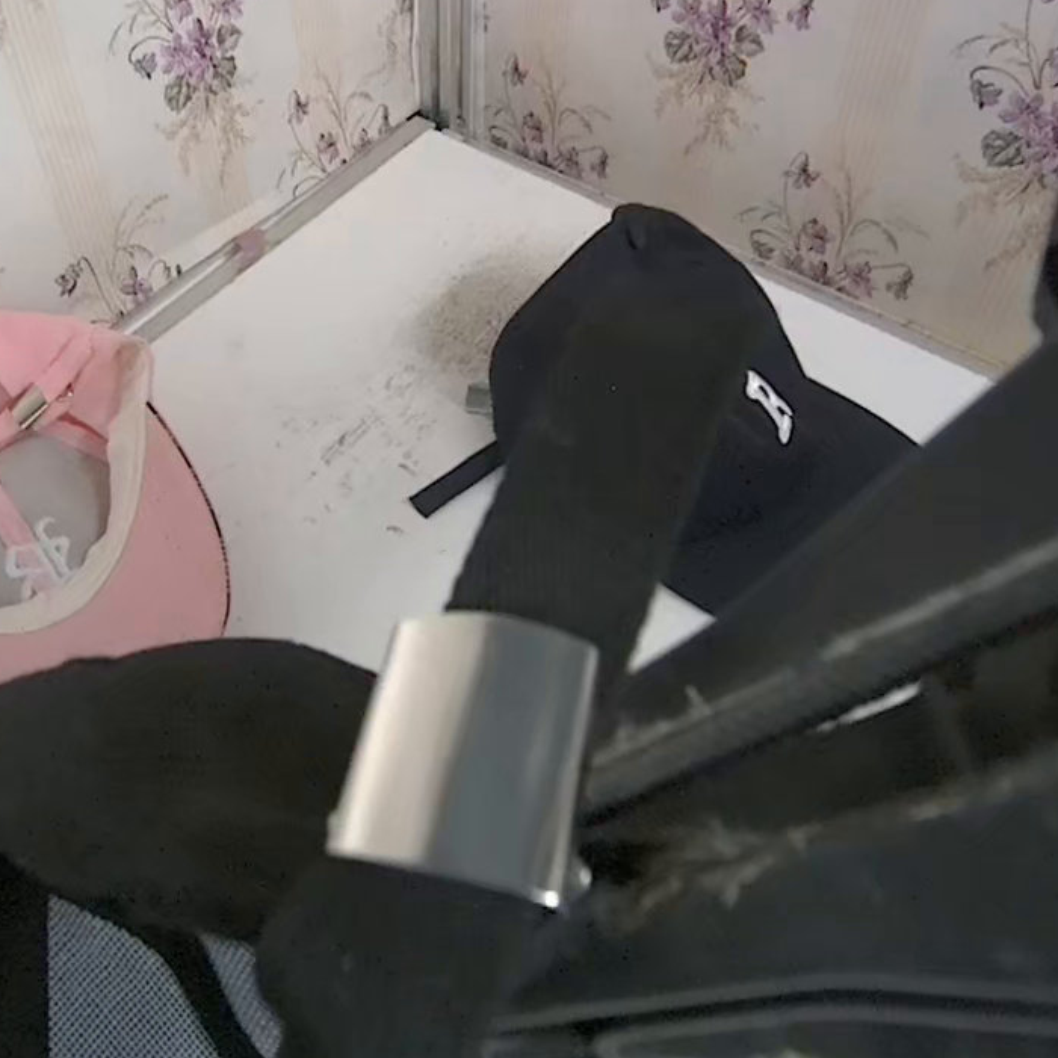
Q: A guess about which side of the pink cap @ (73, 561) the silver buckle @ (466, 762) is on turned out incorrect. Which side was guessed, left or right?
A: Left.
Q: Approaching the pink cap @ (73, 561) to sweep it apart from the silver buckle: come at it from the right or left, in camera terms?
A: Right.
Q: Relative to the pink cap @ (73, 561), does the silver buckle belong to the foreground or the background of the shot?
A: The foreground.
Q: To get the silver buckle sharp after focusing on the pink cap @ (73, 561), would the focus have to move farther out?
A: No.
